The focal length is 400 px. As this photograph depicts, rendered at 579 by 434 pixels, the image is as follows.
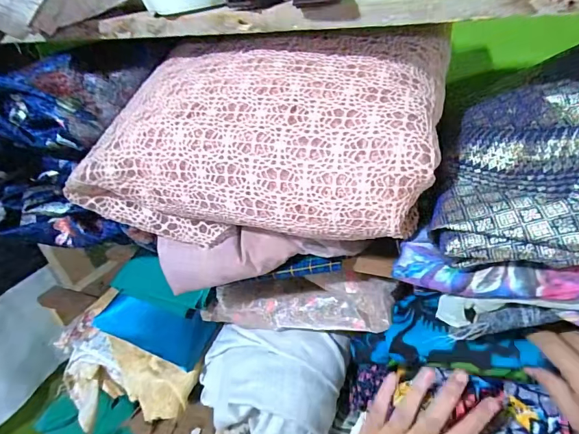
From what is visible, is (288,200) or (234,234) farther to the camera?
(234,234)

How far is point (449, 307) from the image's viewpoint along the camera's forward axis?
313mm

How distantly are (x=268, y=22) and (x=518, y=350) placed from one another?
338 mm

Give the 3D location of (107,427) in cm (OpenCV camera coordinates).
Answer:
(-36.5, 42.6, 82.2)

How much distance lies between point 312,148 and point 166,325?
1.157 feet

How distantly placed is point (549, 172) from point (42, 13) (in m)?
0.439

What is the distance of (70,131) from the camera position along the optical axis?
39.7cm

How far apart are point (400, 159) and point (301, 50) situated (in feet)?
0.470

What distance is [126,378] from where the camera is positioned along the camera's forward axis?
547 mm

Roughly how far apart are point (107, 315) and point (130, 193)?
0.250m

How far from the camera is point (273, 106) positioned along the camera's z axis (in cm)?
30.7

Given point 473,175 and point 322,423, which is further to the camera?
point 322,423

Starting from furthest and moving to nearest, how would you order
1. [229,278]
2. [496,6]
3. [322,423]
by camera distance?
[322,423] → [229,278] → [496,6]

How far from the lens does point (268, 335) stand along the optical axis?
47.9cm

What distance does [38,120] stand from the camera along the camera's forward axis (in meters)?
0.414

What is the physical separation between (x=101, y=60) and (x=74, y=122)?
7.7 cm

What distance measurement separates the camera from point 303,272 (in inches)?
15.13

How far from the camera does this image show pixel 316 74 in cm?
31.5

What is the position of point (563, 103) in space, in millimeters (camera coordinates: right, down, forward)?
(203, -84, 281)

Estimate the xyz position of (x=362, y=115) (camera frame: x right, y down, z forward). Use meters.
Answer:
(0.053, -0.074, 0.283)

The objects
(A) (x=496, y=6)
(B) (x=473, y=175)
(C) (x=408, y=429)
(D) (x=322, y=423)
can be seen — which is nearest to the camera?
(A) (x=496, y=6)

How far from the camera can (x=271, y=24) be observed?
313 mm
